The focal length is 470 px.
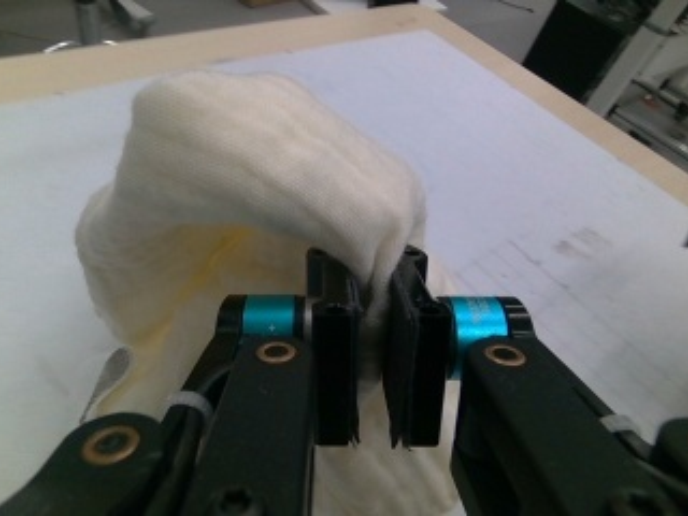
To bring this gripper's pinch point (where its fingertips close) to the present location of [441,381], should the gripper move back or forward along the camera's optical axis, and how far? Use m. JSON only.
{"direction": "back", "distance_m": 0.033}

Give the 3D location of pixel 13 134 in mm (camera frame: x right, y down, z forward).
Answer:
(-208, -78, 281)

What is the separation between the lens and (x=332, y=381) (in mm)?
81

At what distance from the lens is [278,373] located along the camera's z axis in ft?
0.211

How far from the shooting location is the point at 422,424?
8.3 cm

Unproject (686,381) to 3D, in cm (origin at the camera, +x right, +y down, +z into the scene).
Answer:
(20.1, 7.3, 28.4)

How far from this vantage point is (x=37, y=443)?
0.583ft

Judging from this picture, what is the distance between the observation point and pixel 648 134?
6.685ft

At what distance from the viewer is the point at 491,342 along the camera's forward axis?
2.91 inches

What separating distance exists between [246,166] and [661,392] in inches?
11.25

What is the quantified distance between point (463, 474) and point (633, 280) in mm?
317

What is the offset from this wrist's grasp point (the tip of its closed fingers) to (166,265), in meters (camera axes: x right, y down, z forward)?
(-0.056, -0.005, 0.022)

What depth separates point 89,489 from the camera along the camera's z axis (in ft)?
0.155

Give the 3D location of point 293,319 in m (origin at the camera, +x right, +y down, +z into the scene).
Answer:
(-0.009, 0.011, 0.081)

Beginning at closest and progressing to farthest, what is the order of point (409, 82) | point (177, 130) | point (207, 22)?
1. point (177, 130)
2. point (409, 82)
3. point (207, 22)

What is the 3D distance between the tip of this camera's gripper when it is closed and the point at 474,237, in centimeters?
22.7

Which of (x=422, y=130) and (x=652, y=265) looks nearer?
(x=652, y=265)

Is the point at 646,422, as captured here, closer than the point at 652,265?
Yes

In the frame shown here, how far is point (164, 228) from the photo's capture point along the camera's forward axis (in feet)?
0.392

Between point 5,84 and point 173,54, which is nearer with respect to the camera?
point 5,84

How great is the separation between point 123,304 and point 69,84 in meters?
0.259

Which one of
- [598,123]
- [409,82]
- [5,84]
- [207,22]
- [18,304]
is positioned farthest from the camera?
[207,22]

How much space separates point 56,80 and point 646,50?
180.9 cm

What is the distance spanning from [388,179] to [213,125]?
4.1cm

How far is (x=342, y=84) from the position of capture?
16.34 inches

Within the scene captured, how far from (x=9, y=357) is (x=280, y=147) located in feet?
0.584

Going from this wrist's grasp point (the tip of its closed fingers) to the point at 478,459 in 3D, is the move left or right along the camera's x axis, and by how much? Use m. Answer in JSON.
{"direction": "right", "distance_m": 0.017}
